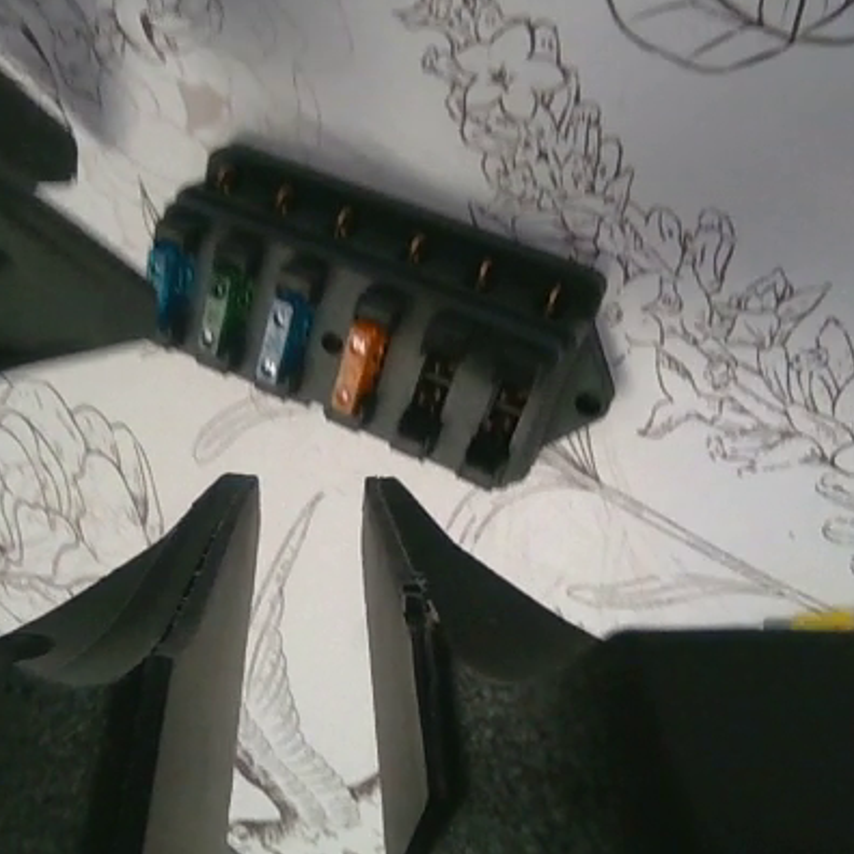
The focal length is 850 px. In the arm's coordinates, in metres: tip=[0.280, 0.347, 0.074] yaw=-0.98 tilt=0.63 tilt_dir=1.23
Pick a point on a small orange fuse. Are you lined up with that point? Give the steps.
Small orange fuse: at (365, 346)
Going straight down, the gripper lands at: (364, 419)
Error right in the picture ≈ 0.001 m
Error up in the picture ≈ 0.018 m
Picture right, in the arm's axes = (cos(yaw), sin(yaw)) = (cos(-0.98), sin(-0.98)) = (0.557, -0.830)
Picture up, in the arm's axes = (-sin(yaw), cos(yaw)) = (0.830, 0.557)
Move = error right · picture right + error up · picture up = 0.001 · (0.557, -0.830) + 0.018 · (0.830, 0.557) = (0.015, 0.009) m
Goal = tip + move = (0.280, 0.347) + (0.015, 0.009) = (0.295, 0.356) m
Distance to move = √(0.015² + 0.009²) = 0.017 m
Lined up (within 0.02 m)? 0.017 < 0.02, so yes
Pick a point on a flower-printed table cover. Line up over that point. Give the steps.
Flower-printed table cover: at (706, 85)
Going straight down, the gripper lands at: (364, 419)
Error right in the picture ≈ 0.057 m
Error up in the picture ≈ 0.067 m
Picture right, in the arm's axes = (cos(yaw), sin(yaw)) = (cos(-0.98), sin(-0.98)) = (0.557, -0.830)
Picture up, in the arm's axes = (-sin(yaw), cos(yaw)) = (0.830, 0.557)
Move = error right · picture right + error up · picture up = 0.057 · (0.557, -0.830) + 0.067 · (0.830, 0.557) = (0.087, -0.010) m
Goal = tip + move = (0.280, 0.347) + (0.087, -0.010) = (0.367, 0.337) m
Distance to move = √(0.087² + (-0.010)²) = 0.088 m
Lined up before moving (within 0.02 m)? 0.088 ≥ 0.02, so no
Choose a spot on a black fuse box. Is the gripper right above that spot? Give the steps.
Black fuse box: at (436, 335)
Going straight down, the gripper lands at: (364, 419)
Error right in the picture ≈ 0.015 m
Error up in the picture ≈ 0.020 m
Picture right, in the arm's axes = (cos(yaw), sin(yaw)) = (cos(-0.98), sin(-0.98)) = (0.557, -0.830)
Picture up, in the arm's axes = (-sin(yaw), cos(yaw)) = (0.830, 0.557)
Move = error right · picture right + error up · picture up = 0.015 · (0.557, -0.830) + 0.020 · (0.830, 0.557) = (0.025, -0.001) m
Goal = tip + move = (0.280, 0.347) + (0.025, -0.001) = (0.305, 0.346) m
Distance to move = √(0.025² + (-0.001)²) = 0.025 m
Lined up (within 0.02 m)? 0.025 ≥ 0.02, so no
